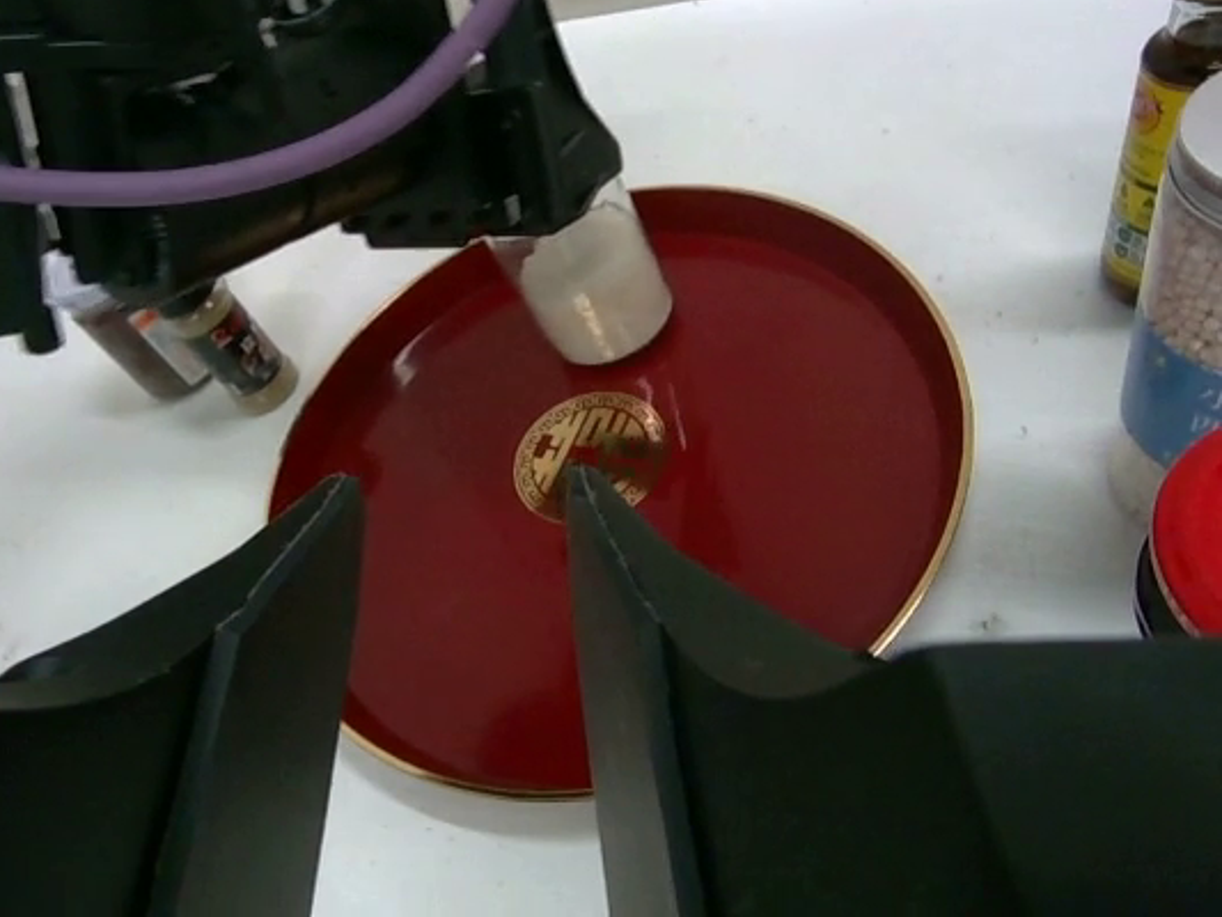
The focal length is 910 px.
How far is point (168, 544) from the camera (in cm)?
47.0
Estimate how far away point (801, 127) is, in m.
0.491
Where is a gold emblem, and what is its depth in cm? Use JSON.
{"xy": [613, 434], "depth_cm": 40.0}
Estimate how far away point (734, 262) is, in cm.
43.9
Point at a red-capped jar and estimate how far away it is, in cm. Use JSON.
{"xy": [1179, 578], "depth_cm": 16.1}
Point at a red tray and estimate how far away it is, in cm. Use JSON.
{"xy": [787, 434], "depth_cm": 36.6}
